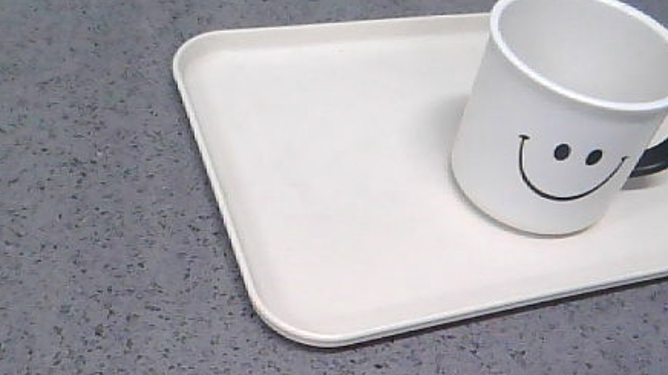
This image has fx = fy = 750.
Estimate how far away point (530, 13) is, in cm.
35.3
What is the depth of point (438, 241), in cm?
36.6
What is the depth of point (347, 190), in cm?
37.9
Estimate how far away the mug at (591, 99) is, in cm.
35.0
